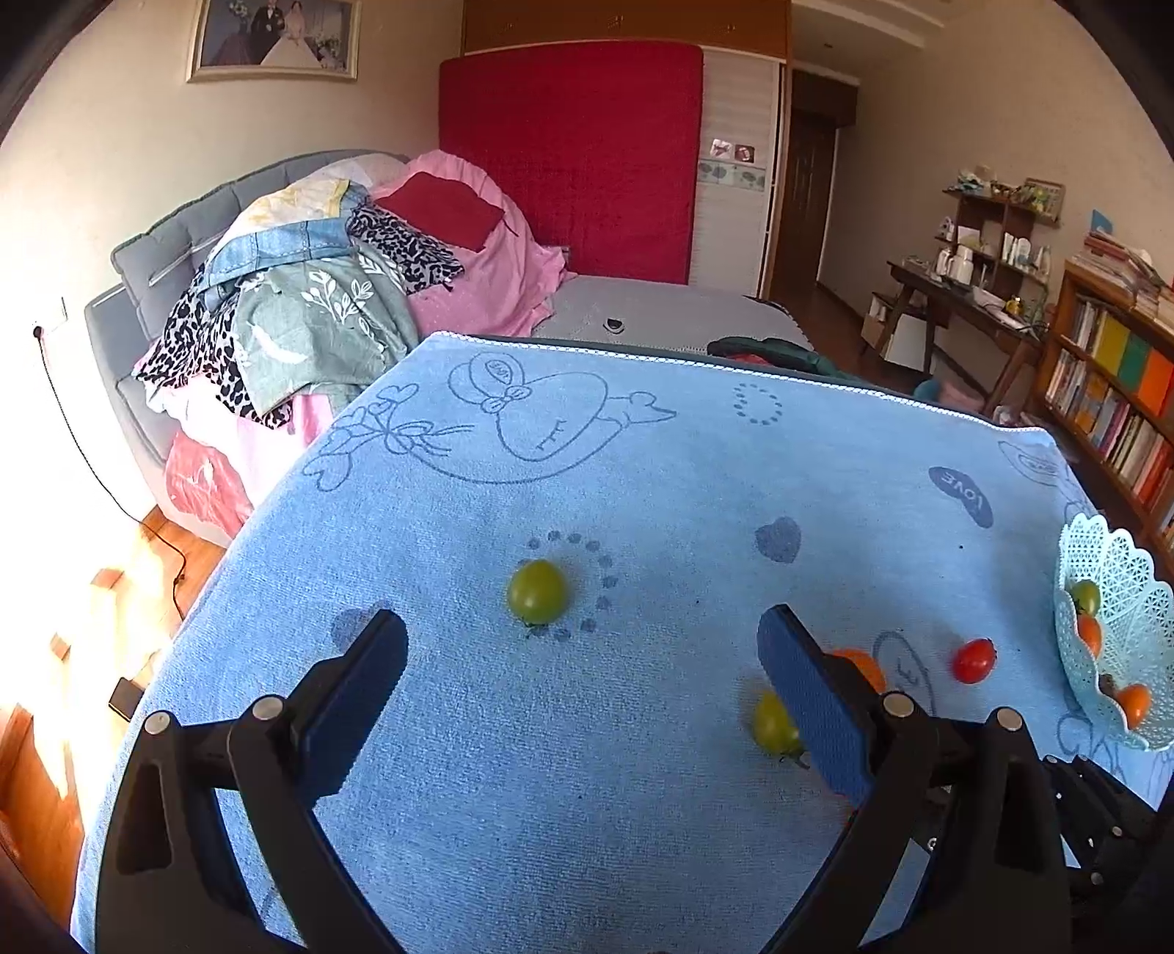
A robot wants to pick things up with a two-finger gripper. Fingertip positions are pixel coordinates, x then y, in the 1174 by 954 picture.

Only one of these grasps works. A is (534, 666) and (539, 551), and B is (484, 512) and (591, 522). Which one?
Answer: A

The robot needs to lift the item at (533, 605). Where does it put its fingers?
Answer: [[486, 606], [587, 601]]

